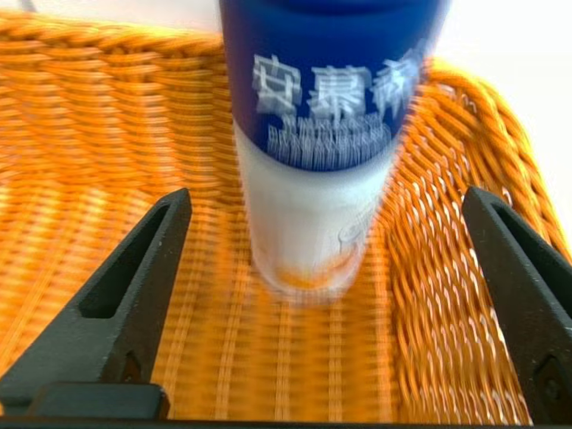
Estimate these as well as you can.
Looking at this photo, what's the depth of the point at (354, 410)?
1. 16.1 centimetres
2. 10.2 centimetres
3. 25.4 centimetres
1
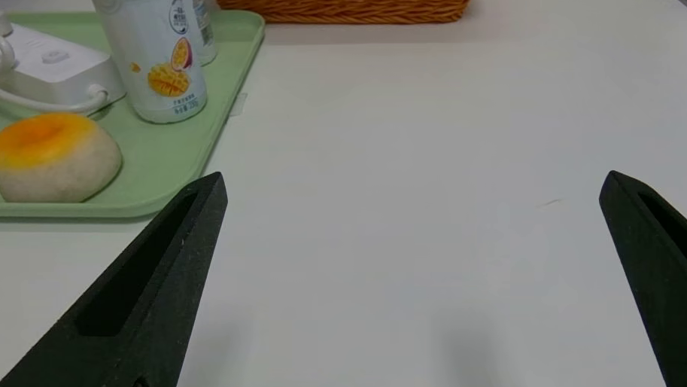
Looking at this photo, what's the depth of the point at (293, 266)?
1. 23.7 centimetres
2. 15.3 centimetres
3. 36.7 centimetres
1
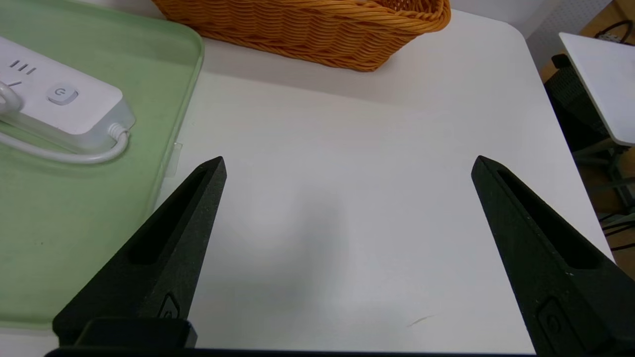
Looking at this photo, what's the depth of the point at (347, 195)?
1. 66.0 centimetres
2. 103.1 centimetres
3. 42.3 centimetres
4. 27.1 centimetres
4
